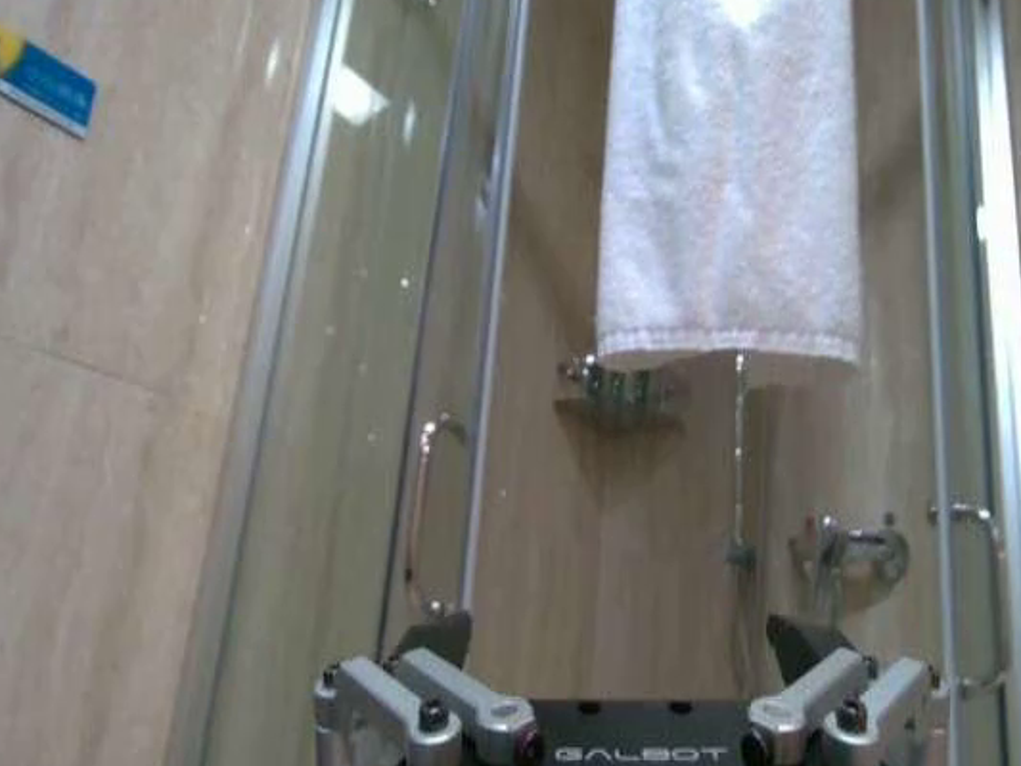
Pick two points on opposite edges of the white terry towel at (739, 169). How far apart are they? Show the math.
Physical size ≈ 20.6 cm
Endpoints: (606, 169), (855, 169)
Apparent size = 855 - 606 = 249 px
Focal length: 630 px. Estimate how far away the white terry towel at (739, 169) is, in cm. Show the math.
Depth = focal length × physical size / apparent size = 630 × 20.6 / 249 = 52.1 cm
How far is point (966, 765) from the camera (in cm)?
60.7
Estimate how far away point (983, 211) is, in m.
0.762
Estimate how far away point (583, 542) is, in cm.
142.0
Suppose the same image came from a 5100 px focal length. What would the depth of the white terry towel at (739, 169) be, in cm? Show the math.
Depth = focal length × physical size / apparent size = 5100 × 20.6 / 249 = 421.9 cm
